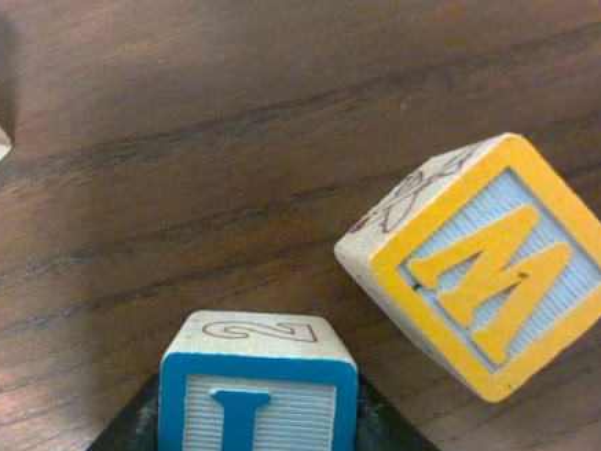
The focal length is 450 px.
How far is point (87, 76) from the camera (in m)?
0.098
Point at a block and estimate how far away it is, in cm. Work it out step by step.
Position in the image: (260, 380)
Edges: (160, 402), (355, 406)
Apparent size = √((355 - 160)² + (406 - 402)²) = 195 px
Physical size ≈ 3.1 cm
Depth = focal length · physical size / apparent size = 450 · 3.1 / 195 = 7.2 cm
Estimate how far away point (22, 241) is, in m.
0.100
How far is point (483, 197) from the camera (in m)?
0.065
